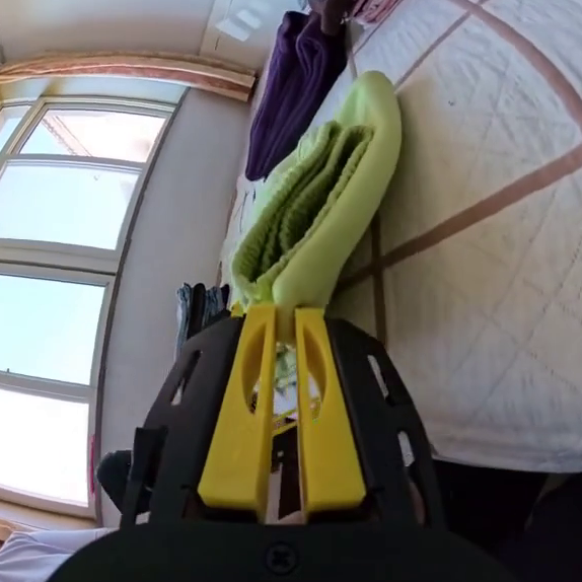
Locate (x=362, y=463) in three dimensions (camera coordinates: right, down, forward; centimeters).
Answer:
(1.8, 4.2, 6.0)

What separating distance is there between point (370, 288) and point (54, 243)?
187.6 cm

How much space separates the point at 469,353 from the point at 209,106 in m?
2.243

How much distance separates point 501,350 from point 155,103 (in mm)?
2680

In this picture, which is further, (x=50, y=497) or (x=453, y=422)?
(x=50, y=497)

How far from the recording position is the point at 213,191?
1.607m

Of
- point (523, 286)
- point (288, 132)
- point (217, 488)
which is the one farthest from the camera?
point (288, 132)

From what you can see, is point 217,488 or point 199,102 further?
point 199,102

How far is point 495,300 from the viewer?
141 millimetres

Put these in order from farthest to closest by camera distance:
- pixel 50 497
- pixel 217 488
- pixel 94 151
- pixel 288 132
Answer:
pixel 94 151 → pixel 50 497 → pixel 288 132 → pixel 217 488

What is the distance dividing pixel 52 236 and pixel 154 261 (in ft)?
2.517

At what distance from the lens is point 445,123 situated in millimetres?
190

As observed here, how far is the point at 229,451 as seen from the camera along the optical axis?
0.205ft

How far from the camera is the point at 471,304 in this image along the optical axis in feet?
0.509

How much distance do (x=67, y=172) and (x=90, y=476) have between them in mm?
1906

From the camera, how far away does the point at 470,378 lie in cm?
14.8

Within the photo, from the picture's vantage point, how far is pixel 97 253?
57.85 inches

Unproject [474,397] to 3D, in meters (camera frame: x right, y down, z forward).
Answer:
(0.113, 0.061, 0.144)

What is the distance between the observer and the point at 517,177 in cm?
13.1

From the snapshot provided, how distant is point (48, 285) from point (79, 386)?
0.636m

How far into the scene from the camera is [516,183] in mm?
132

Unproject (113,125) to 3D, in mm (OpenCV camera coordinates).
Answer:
(-1347, -1354, 1798)

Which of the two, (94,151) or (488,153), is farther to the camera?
(94,151)
